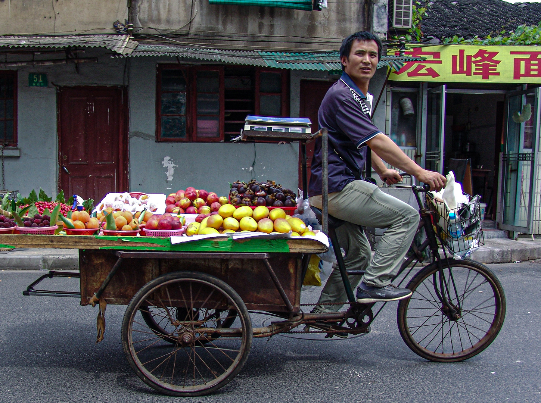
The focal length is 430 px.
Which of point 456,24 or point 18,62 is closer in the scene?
point 18,62

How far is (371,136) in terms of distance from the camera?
2613 mm

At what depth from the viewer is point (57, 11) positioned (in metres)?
8.36

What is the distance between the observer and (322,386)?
8.89ft

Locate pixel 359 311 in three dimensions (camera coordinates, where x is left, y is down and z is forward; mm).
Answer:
(-579, 713, 2811)

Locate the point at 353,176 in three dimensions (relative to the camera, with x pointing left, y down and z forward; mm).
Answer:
(-535, -163, 2799)

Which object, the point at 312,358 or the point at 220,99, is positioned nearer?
the point at 312,358

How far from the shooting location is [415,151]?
28.6 ft

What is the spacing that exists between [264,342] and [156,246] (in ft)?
4.65

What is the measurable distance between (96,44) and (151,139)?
208cm

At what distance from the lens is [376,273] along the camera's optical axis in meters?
2.68

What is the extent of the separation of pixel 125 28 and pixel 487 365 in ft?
26.6

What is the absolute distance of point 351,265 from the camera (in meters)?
2.98

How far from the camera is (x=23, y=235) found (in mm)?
2543

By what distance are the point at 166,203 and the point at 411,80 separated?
249 inches

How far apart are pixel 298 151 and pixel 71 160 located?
4504 mm

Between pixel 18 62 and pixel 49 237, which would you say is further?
pixel 18 62

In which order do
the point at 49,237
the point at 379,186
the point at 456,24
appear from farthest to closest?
the point at 456,24 > the point at 379,186 > the point at 49,237

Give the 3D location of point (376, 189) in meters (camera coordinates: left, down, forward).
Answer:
(-0.66, -0.07, 2.69)

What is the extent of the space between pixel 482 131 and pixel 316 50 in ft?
15.9

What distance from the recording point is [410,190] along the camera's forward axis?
7.18 metres

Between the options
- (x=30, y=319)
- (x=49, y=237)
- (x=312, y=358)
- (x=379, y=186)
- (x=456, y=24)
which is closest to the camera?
(x=49, y=237)

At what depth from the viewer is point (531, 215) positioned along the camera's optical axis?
8109 mm
